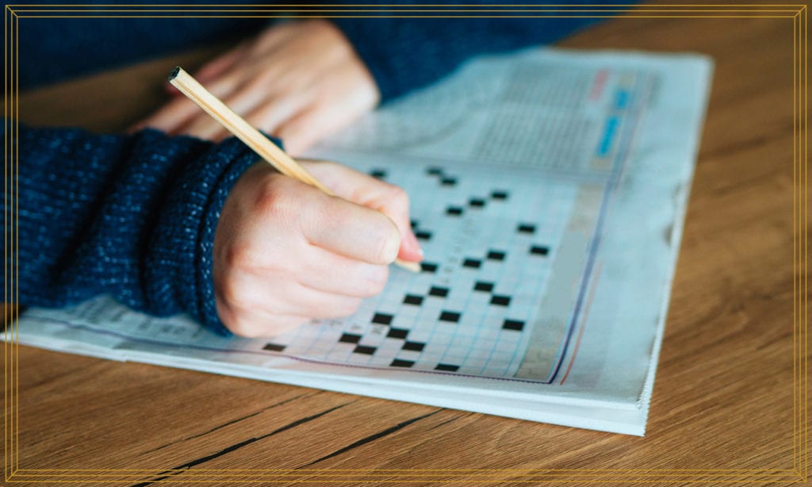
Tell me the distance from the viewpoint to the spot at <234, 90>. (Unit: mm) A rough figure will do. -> About 775mm.
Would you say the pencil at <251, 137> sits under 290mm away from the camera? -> No.
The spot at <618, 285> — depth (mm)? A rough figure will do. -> It's 599mm away.
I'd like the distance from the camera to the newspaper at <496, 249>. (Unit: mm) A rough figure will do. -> 635mm or so.
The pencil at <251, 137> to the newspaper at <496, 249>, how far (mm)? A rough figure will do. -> ~161mm
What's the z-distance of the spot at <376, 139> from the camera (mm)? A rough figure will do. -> About 741mm.
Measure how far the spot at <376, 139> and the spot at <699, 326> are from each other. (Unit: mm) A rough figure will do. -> Somewhere around 258mm.
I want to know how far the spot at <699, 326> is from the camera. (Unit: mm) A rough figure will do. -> 580mm or so.
